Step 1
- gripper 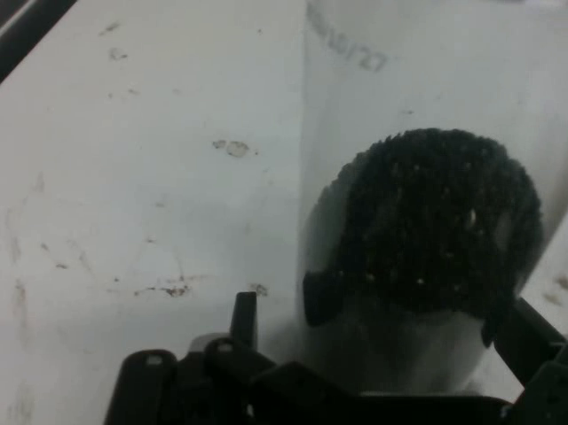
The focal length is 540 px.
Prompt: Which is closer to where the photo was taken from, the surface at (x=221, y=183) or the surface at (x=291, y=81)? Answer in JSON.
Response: {"estimate": "surface at (x=221, y=183)"}

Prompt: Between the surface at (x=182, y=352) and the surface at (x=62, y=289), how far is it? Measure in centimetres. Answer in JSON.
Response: {"estimate_cm": 6.2}

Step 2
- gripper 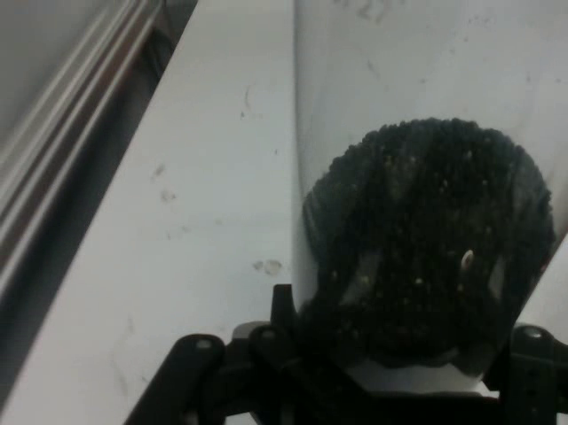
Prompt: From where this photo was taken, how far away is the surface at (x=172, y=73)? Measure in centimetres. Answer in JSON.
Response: {"estimate_cm": 57.9}

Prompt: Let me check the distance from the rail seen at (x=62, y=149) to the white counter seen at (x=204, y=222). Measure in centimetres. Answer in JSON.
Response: {"estimate_cm": 26.0}

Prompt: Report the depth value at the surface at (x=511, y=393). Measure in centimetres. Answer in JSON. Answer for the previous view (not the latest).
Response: {"estimate_cm": 20.1}

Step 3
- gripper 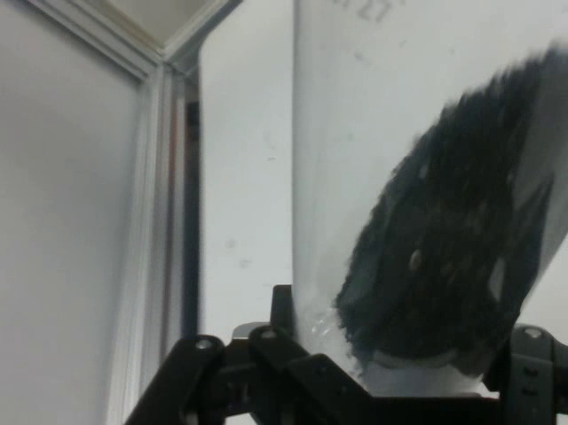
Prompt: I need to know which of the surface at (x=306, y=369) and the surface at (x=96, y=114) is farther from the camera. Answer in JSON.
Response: {"estimate": "surface at (x=96, y=114)"}

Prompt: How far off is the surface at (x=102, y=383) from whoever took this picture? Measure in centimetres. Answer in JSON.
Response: {"estimate_cm": 60.9}

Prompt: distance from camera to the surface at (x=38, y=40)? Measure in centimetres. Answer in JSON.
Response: {"estimate_cm": 76.9}

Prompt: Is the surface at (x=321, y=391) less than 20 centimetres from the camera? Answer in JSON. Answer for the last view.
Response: {"estimate": true}

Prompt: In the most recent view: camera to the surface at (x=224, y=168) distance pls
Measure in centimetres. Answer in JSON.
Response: {"estimate_cm": 60.5}

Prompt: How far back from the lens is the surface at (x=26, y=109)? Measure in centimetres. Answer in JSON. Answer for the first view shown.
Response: {"estimate_cm": 31.4}

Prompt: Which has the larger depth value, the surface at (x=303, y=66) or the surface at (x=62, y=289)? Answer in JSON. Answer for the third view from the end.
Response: {"estimate": "surface at (x=303, y=66)"}

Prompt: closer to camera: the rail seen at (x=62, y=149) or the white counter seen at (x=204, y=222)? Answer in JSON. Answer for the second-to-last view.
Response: {"estimate": "white counter"}

